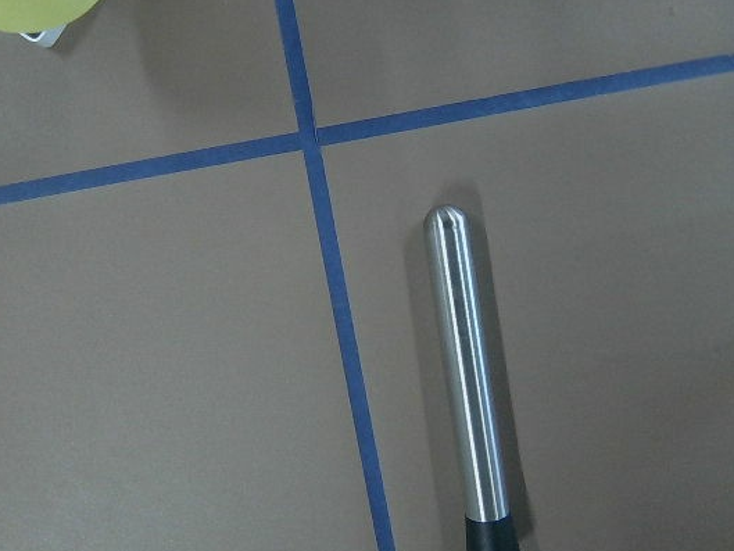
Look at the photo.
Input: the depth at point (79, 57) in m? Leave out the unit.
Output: 0.341
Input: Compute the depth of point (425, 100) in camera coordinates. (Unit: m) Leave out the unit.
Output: 0.348
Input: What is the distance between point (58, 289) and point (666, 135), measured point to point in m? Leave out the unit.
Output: 0.345
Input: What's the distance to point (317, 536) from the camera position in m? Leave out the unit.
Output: 0.377
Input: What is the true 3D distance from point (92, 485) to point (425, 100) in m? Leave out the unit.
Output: 0.286
